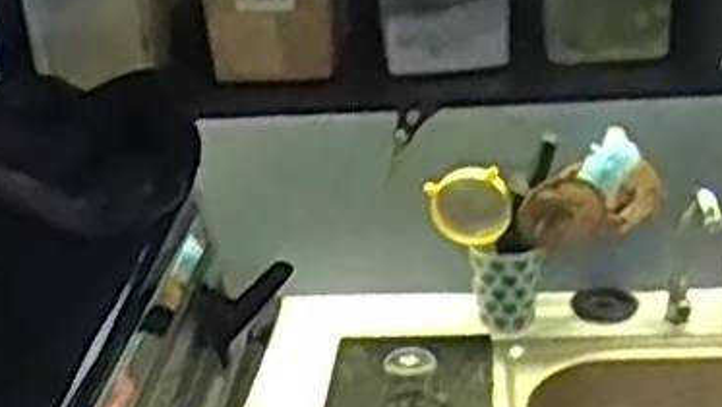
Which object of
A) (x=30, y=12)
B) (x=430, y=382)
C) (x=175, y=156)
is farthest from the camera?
(x=430, y=382)

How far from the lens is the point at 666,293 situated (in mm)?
1605

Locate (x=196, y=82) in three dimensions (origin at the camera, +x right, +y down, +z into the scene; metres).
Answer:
(-0.183, -0.135, 1.392)

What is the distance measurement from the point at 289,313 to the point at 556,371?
0.36 metres

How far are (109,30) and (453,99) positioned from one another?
391 mm

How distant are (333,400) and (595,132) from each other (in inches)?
17.78

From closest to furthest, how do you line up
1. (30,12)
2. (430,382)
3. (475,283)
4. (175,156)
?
(175,156)
(30,12)
(430,382)
(475,283)

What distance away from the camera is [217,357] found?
29.77 inches

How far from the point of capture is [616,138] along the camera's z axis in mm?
1510

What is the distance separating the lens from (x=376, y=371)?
1474mm

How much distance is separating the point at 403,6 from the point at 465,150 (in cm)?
24.7

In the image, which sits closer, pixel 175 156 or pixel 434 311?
pixel 175 156

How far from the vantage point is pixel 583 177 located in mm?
1558

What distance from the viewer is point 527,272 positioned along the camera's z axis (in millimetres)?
1570

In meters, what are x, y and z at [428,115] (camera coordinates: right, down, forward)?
(0.079, -0.103, 1.451)

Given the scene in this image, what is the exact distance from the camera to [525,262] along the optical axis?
1563 mm

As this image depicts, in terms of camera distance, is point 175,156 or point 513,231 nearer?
point 175,156

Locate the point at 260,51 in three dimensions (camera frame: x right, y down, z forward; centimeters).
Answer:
(-10.8, -16.3, 134.1)

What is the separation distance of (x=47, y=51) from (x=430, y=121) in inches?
17.50

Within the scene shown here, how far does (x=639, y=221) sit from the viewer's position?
1.59m

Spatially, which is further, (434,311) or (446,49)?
(434,311)

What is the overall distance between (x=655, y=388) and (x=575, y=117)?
0.34 meters

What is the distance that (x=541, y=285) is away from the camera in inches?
62.47
